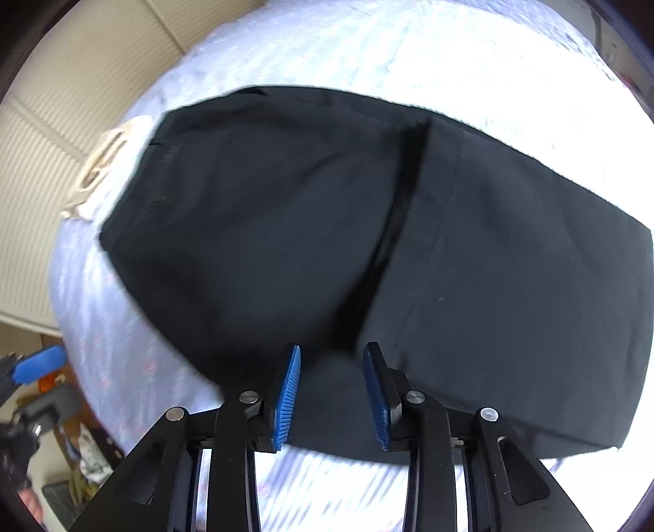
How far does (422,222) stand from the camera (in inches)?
5.61

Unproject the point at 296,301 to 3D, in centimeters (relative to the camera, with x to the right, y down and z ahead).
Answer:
(-2.0, 1.2, 14.9)

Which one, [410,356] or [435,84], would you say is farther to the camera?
[435,84]

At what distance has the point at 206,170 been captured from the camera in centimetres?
19.9

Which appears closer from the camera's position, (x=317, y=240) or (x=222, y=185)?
(x=317, y=240)

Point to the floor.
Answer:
(50, 458)

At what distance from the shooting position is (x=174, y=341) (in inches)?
6.60

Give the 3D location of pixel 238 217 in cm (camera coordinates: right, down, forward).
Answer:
(-6.7, -4.7, 17.3)

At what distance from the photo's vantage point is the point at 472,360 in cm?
11.9

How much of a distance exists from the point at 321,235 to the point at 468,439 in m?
0.13

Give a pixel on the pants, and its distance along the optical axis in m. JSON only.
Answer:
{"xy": [266, 246], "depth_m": 0.161}

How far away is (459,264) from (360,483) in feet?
0.51

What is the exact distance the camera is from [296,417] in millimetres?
131

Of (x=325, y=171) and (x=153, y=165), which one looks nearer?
(x=325, y=171)

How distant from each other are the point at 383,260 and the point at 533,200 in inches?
4.83

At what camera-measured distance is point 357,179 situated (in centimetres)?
15.9

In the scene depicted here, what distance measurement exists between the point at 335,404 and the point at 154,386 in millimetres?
188

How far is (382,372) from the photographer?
94mm

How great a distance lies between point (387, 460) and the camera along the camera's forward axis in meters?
0.12
